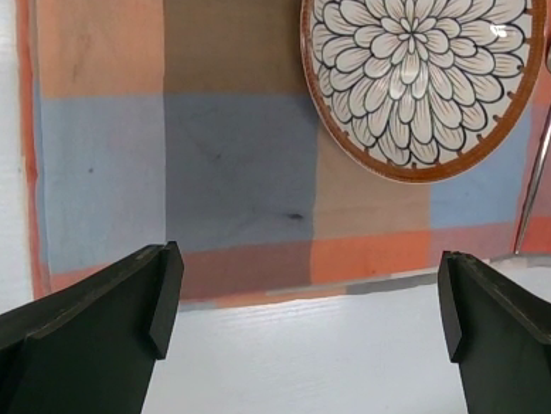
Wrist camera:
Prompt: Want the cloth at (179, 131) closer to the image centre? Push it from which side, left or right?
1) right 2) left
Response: 2

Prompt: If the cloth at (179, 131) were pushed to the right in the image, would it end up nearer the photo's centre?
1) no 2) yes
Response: 2

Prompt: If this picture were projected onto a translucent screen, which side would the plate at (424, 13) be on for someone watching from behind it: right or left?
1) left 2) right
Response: 1

